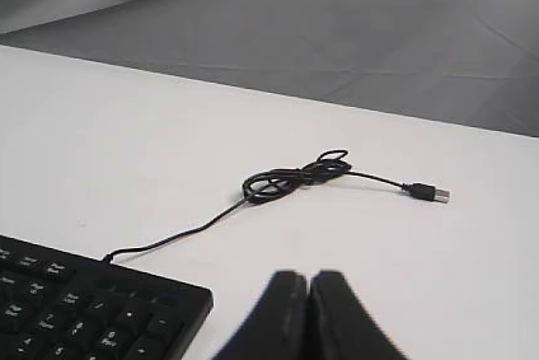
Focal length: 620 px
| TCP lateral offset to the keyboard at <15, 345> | 14.8 centimetres to the left |
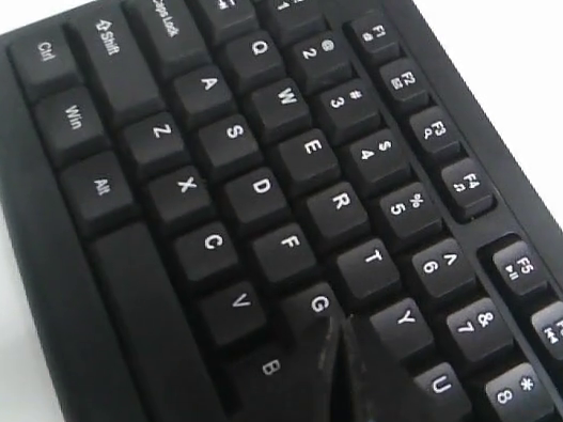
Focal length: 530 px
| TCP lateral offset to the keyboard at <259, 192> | 2.2 centimetres to the left |
